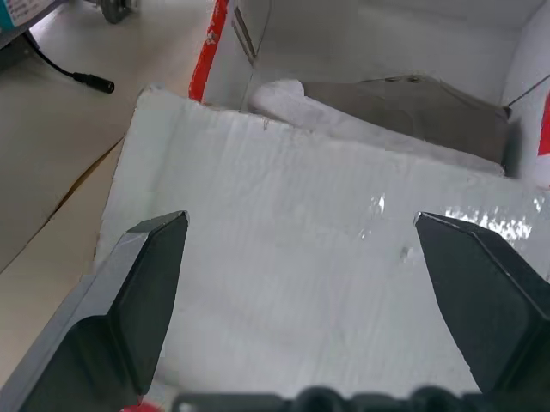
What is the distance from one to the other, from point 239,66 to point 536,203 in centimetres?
21.1

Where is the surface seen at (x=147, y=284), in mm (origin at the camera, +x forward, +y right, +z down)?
(71, -26, 16)

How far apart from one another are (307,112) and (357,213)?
0.058 meters

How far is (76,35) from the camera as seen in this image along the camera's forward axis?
0.329 m

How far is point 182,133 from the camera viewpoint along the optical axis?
0.575 feet

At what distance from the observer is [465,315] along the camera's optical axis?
0.077 metres

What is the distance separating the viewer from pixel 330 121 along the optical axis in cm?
17.3

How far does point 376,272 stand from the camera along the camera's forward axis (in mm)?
165

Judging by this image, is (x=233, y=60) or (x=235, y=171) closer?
(x=235, y=171)

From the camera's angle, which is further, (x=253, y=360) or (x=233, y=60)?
(x=233, y=60)

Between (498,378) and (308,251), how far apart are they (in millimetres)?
108

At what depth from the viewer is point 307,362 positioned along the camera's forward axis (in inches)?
6.59

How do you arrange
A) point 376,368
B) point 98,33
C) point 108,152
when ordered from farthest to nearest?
1. point 98,33
2. point 108,152
3. point 376,368

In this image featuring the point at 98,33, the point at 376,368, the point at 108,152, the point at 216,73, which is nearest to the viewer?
the point at 376,368

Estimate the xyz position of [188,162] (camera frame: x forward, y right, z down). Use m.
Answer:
(0.175, -0.043, -0.023)

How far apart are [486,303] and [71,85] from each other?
341 millimetres

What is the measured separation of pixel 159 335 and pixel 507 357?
0.073 metres

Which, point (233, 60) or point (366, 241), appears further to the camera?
point (233, 60)

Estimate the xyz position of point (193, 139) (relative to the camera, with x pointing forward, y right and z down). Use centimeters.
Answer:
(17.5, -4.1, -3.5)

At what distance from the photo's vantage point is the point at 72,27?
334mm

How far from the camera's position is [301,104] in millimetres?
176

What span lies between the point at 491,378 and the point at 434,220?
0.040 metres

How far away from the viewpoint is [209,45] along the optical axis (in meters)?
0.193
